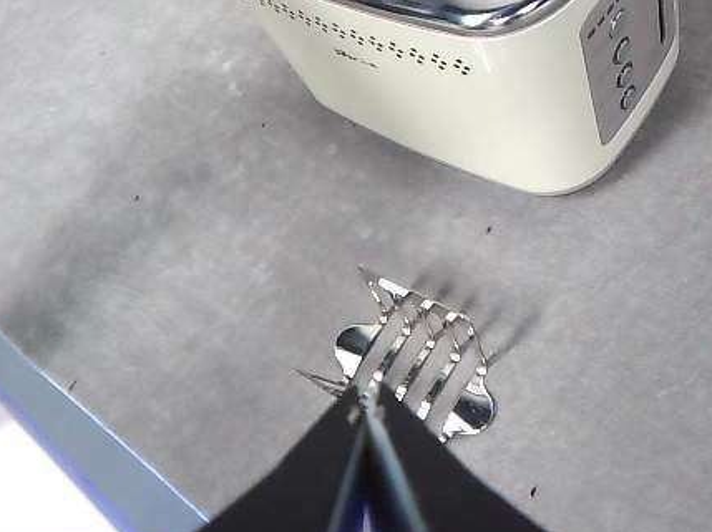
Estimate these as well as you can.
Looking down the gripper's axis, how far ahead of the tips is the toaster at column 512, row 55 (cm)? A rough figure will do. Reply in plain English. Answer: About 24 centimetres, forward only.
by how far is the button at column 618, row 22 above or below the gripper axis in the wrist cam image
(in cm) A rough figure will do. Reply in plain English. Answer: You need 5 centimetres up.
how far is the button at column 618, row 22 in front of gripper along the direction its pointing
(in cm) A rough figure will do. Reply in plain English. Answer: Something like 27 centimetres.
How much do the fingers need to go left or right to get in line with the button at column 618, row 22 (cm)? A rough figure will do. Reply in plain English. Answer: It comes to 12 centimetres right.
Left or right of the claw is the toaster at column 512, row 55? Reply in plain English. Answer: Right, as far as I can tell.
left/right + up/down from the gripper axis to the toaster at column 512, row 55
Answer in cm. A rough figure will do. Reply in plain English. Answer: It's 6 centimetres right and 4 centimetres up in the gripper's frame.
